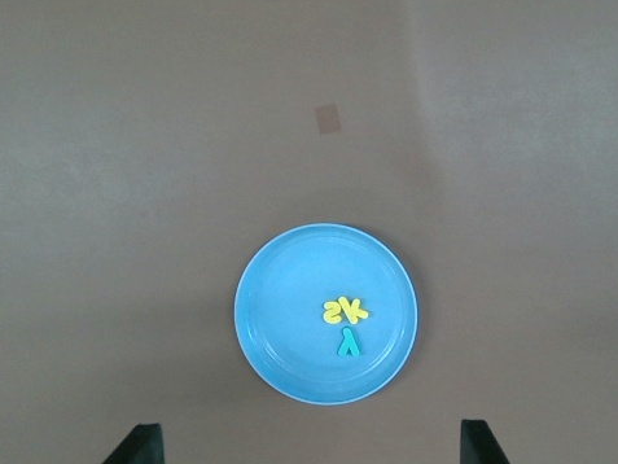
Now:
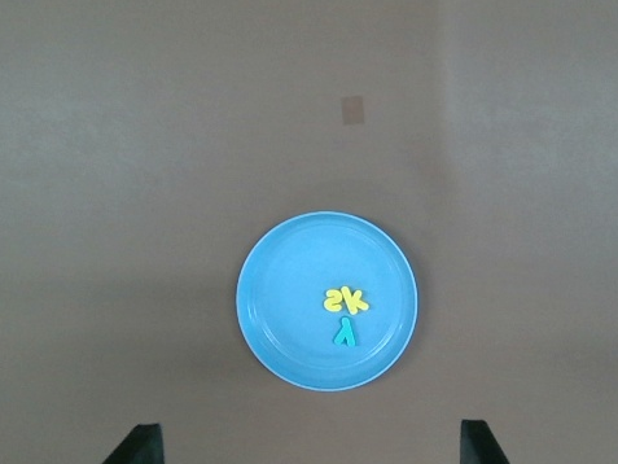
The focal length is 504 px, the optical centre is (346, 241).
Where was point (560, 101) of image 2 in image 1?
[536, 82]
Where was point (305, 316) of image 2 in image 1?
[306, 331]
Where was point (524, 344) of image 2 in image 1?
[531, 333]
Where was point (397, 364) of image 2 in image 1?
[404, 369]
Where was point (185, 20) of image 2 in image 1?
[151, 50]
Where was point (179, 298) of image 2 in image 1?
[179, 328]
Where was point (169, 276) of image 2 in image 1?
[166, 307]
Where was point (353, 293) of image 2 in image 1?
[351, 303]
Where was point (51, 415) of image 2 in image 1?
[68, 458]
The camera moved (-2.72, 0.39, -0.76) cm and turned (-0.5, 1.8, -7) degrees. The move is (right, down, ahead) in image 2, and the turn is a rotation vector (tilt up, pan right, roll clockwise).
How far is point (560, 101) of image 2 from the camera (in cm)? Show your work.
In image 1: (536, 82)
Lens distortion: small
With the camera's turn undone = (536, 82) rotated by (0.5, -1.8, 7) degrees = (537, 102)
Shift in x = 537 - 560 = -23 px
Pixels from centre = 537 - 346 = 191 px
Depth = (focal length * move right - pixels from centre * move ahead) / shift = (504 * (-2.72) - 191 * (-0.76)) / (-23) = (-1370.88 - (-145.16)) / (-23) = -1225.72 / (-23) = 53.3 cm
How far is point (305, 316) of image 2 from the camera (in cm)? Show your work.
In image 1: (306, 331)
Lens distortion: small
With the camera's turn undone = (306, 331) rotated by (0.5, -1.8, 7) degrees = (280, 320)
Shift in x = 280 - 305 = -25 px
Pixels from centre = 280 - 346 = -66 px
Depth = (focal length * move right - pixels from centre * move ahead) / shift = (504 * (-2.72) - (-66) * (-0.76)) / (-25) = (-1370.88 - 50.16) / (-25) = -1421.04 / (-25) = 56.8 cm
